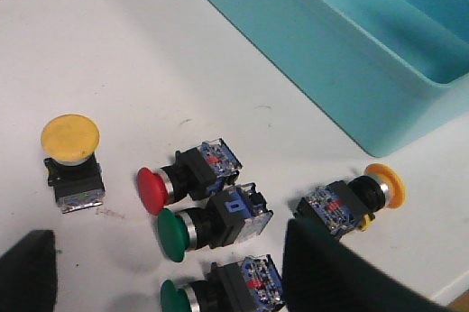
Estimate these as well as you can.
Which way the red button at (x=153, y=192) moves to reach the yellow button at (x=70, y=137), left or right in the image: left.
If the robot picked up the blue box at (x=352, y=60), it would carry it to the red button at (x=153, y=192) by moving it to the left in the frame.
Toward the blue box at (x=352, y=60), the red button at (x=153, y=192) must move in the image in this vertical direction: up.
